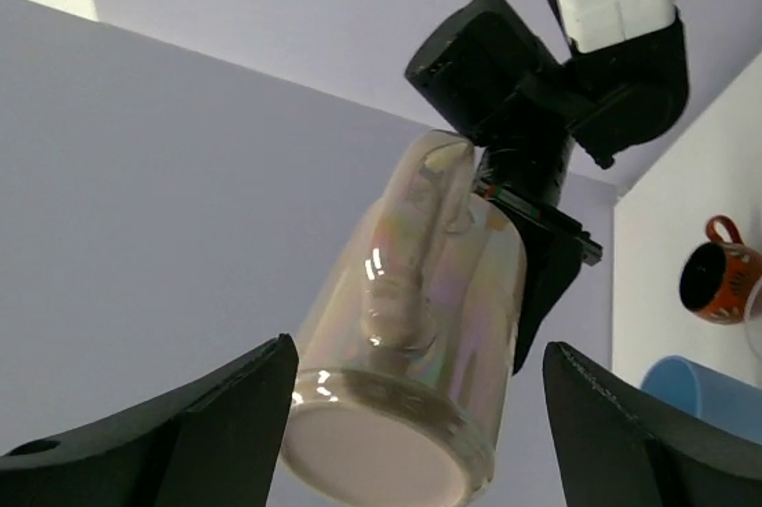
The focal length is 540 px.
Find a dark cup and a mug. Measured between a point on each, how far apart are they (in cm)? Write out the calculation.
Dark cup: pixel (721, 283), depth ≈ 54.6 cm
Mug: pixel (415, 356), depth ≈ 16.8 cm
Gap across the image ≈ 29.6 cm
Depth gap = 54.6 - 16.8 = 37.8 cm
Straight-line distance = √(gap across the image² + depth gap²) = √(29.6² + 37.8²) = 48.0 cm
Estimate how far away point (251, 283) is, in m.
0.698
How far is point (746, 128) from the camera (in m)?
0.628
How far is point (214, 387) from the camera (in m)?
0.105
